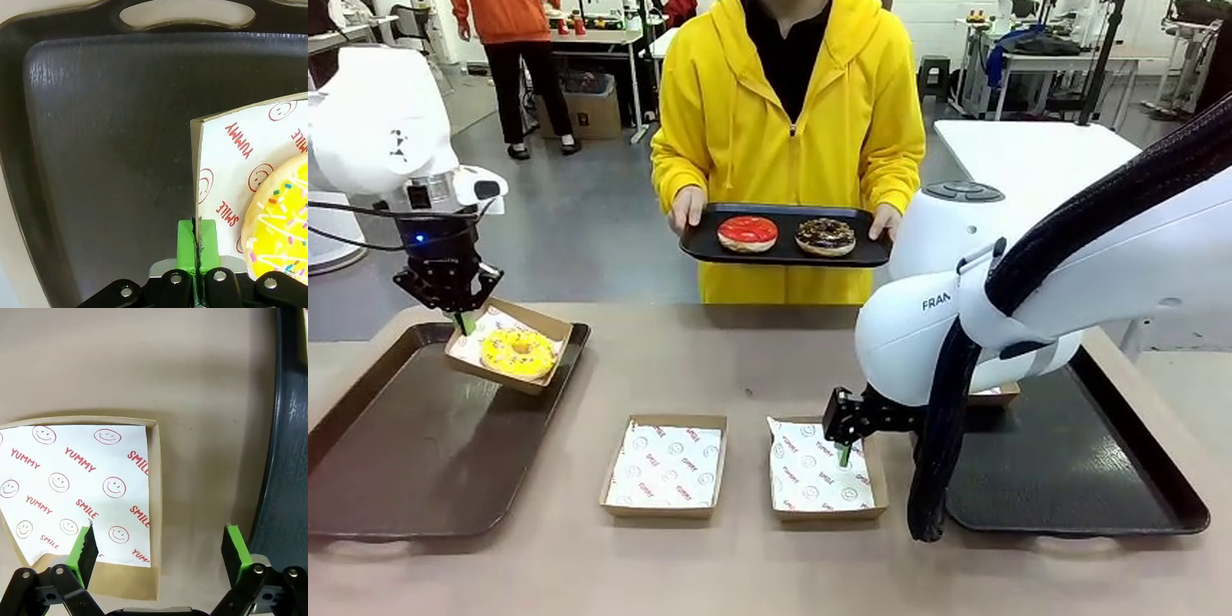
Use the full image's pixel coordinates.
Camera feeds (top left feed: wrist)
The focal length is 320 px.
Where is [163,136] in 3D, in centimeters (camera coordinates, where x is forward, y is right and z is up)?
(23.5, 0.7, 1.3)

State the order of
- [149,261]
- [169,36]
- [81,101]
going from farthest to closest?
[149,261]
[81,101]
[169,36]

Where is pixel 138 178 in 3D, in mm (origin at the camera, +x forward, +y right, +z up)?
(251, -12, -19)

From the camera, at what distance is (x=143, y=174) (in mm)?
249

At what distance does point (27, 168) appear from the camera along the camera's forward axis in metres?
0.255

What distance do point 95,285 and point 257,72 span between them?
0.251 m

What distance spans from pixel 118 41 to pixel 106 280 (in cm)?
22.0

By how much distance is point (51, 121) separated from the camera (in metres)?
0.243

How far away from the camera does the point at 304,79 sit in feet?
0.665

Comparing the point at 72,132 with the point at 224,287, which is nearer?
the point at 224,287

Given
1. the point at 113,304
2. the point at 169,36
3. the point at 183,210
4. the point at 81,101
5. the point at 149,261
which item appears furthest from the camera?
the point at 149,261

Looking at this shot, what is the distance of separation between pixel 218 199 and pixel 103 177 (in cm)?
12.7

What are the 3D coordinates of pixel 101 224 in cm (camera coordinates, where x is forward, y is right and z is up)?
(27.4, -4.6, -6.1)

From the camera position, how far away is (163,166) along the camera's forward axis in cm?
24.4

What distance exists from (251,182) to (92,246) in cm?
18.4

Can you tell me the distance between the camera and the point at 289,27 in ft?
0.608

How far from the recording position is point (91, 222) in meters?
0.275

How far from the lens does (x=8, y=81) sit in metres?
0.224

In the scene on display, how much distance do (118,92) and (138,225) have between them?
112 mm

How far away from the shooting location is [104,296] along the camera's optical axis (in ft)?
0.313

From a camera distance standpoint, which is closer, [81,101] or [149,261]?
[81,101]

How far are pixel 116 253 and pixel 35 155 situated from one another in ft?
0.371

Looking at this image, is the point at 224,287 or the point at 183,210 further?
the point at 183,210
